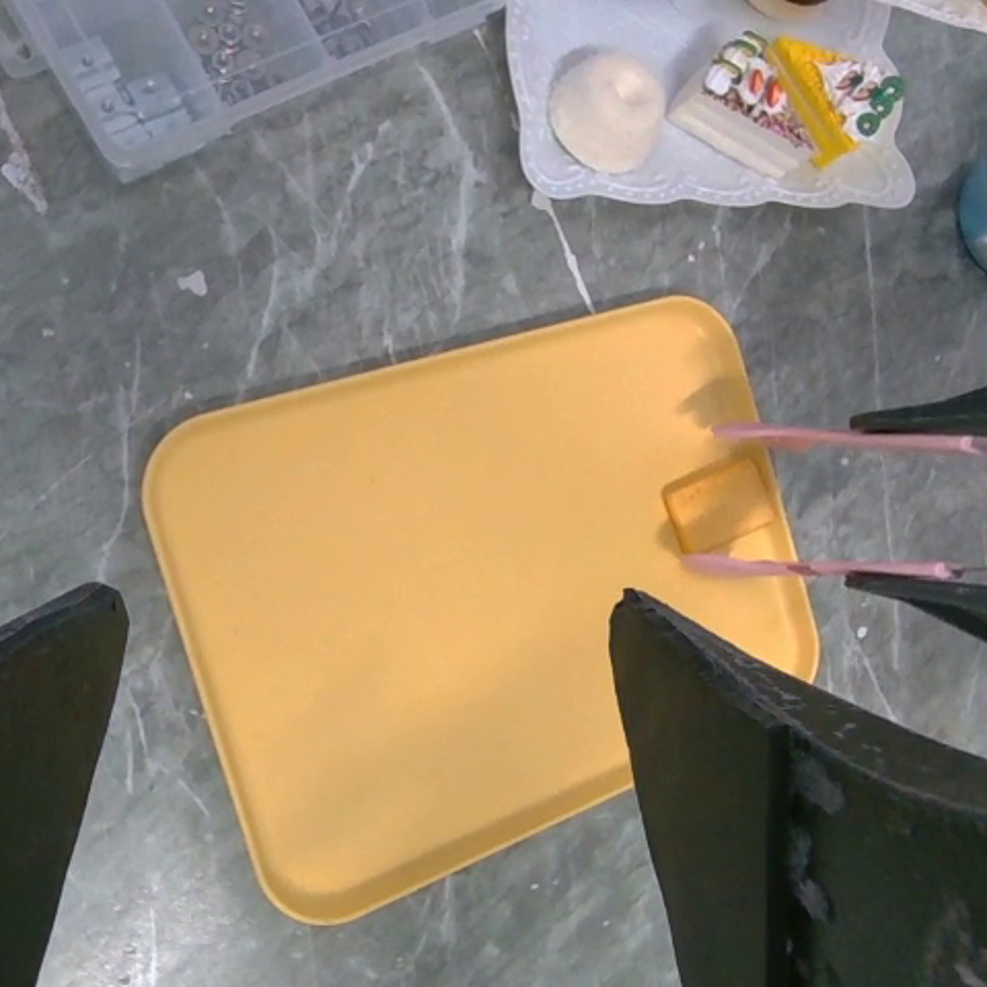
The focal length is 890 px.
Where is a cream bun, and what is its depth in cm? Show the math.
Pixel: (609, 107)
Opposite edges: (567, 69), (650, 152)
Size in pixels = √((650 - 567)² + (152 - 69)²) = 117 px
True size ≈ 5.7 cm
Distance = focal length × true size / size in pixels = 890 × 5.7 / 117 = 43.4 cm
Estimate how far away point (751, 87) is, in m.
0.438
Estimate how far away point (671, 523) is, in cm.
45.2
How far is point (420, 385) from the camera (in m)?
0.410
